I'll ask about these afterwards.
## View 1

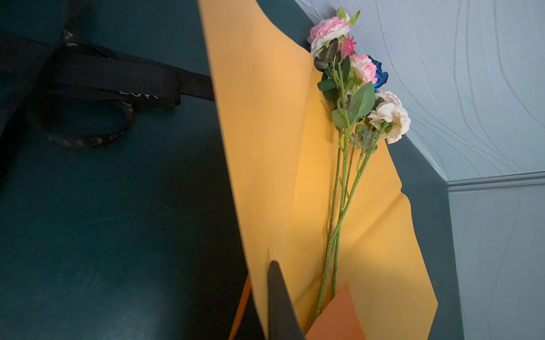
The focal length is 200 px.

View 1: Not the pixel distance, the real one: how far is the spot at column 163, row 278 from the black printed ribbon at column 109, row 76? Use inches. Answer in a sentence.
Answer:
As the crow flies, the spot at column 163, row 278 to the black printed ribbon at column 109, row 76 is 6.4 inches.
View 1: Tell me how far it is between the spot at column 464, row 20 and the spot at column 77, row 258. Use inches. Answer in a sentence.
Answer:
Taking depth into account, the spot at column 464, row 20 and the spot at column 77, row 258 are 23.4 inches apart.
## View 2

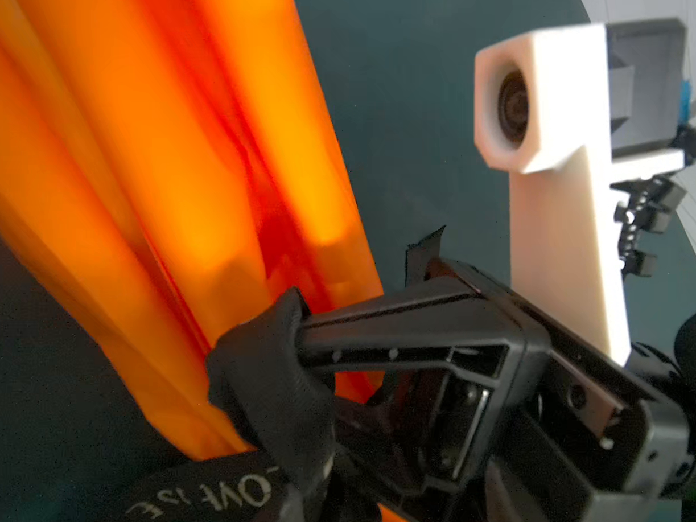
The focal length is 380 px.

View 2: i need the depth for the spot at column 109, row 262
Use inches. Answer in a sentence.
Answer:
The spot at column 109, row 262 appears at a camera distance of 5.7 inches.
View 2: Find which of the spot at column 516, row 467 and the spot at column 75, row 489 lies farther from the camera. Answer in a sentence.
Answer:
Comparing how far the spot at column 516, row 467 and the spot at column 75, row 489 are from the camera, the farther is the spot at column 75, row 489.
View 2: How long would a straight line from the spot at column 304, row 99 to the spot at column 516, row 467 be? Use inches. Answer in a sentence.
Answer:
The estimated distance from the spot at column 516, row 467 to the spot at column 304, row 99 is 4.9 inches.
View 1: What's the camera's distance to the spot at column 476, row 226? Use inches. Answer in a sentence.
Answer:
Measured from the camera, the spot at column 476, row 226 is 25.1 inches away.
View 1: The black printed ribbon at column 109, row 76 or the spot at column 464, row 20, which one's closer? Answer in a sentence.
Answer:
Of the spot at column 464, row 20 and the black printed ribbon at column 109, row 76, nearest the camera position is the black printed ribbon at column 109, row 76.
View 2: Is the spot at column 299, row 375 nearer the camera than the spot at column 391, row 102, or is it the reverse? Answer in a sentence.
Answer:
Comparing the spot at column 299, row 375 and the spot at column 391, row 102, the smaller distance from the camera belongs to the spot at column 299, row 375.
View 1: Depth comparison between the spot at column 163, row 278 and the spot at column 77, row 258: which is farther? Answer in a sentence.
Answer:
Of the pair the spot at column 163, row 278 and the spot at column 77, row 258, the one farther out is the spot at column 163, row 278.
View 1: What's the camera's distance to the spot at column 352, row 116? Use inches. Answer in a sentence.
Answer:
The spot at column 352, row 116 appears at a camera distance of 12.5 inches.
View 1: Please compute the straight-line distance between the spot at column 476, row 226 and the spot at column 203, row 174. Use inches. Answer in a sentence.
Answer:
Measured point to point, the spot at column 476, row 226 and the spot at column 203, row 174 are 33.6 inches apart.
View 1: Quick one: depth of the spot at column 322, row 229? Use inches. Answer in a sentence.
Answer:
Measured from the camera, the spot at column 322, row 229 is 11.6 inches away.
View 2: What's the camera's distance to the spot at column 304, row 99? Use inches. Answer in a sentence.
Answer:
The image puts the spot at column 304, row 99 at a depth of 5.3 inches.
